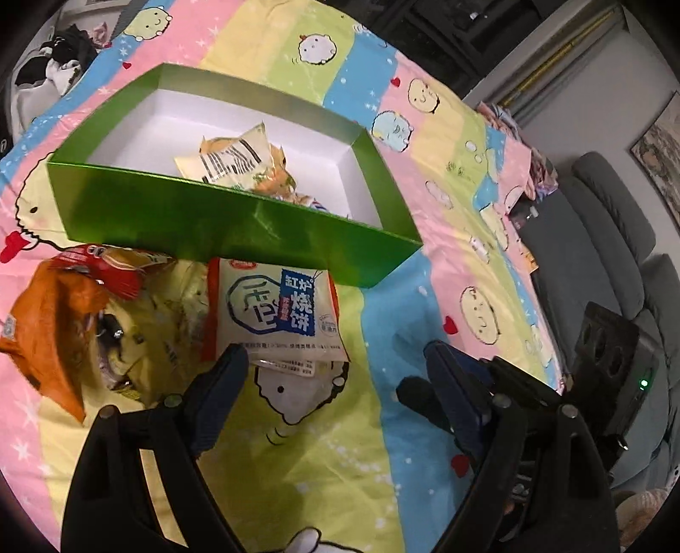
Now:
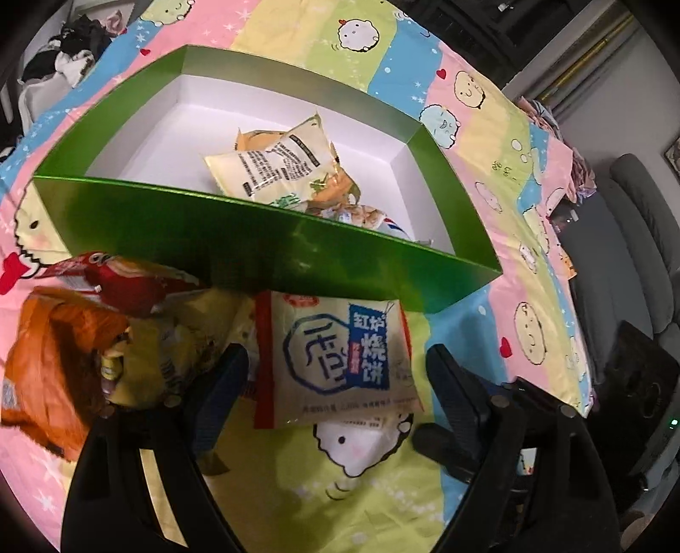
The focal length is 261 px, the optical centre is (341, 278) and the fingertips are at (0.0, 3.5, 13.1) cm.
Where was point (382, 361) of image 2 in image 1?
[309, 313]
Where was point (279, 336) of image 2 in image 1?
[223, 290]
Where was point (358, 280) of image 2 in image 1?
[293, 253]
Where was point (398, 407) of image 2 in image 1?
[323, 352]
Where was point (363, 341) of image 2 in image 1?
[292, 297]
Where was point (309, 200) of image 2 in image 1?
[252, 188]
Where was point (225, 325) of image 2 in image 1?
[184, 286]
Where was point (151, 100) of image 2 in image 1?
[132, 111]
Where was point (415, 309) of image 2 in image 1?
[350, 283]
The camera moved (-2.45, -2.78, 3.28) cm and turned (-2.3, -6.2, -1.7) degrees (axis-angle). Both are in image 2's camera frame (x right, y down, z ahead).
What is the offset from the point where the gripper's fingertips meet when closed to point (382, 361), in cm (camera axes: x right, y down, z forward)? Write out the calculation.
In image 1: (309, 313)
Lens distortion: small
Without the rotation = (309, 313) rotated by (2.3, 6.2, 1.7) degrees = (337, 302)
Disparity in y = 302 − 361 = -59 px
Pixels from centre = 302 − 278 = 24 px
Depth = (focal length × move down − pixels from centre × move ahead) / disparity = (261 × (-2.78) − 24 × 3.28) / (-59) = (-725.58 − 78.72) / (-59) = -804.3 / (-59) = 13.6 cm
Right of the camera ≈ 2.3 cm
Down from the camera ≈ 4.5 cm
From the fingertips = (right, down, depth) − fingertips = (2.3, 4.5, 13.6) − (0.0, 3.5, 13.1) = (2.3, 1.0, 0.5) cm
Would the fingertips close on that exact spot? maybe
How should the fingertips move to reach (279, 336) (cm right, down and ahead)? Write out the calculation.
In image 1: (223, 290)
Lens distortion: small
Without the rotation = (223, 290) rotated by (2.3, 6.2, 1.7) degrees = (255, 276)
Disparity in y = 276 − 336 = -60 px
Pixels from centre = 276 − 278 = -2 px
Depth = (focal length × move down − pixels from centre × move ahead) / disparity = (261 × (-2.78) − (-2) × 3.28) / (-60) = (-725.58 − (-6.56)) / (-60) = -719.02 / (-60) = 12.0 cm
Right of the camera ≈ -3.0 cm
Down from the camera ≈ 2.8 cm
From the fingertips = (right, down, depth) − fingertips = (-3.0, 2.8, 12.0) − (0.0, 3.5, 13.1) = (-3.0, -0.7, -1.1) cm
Would the fingertips close on that exact spot? maybe
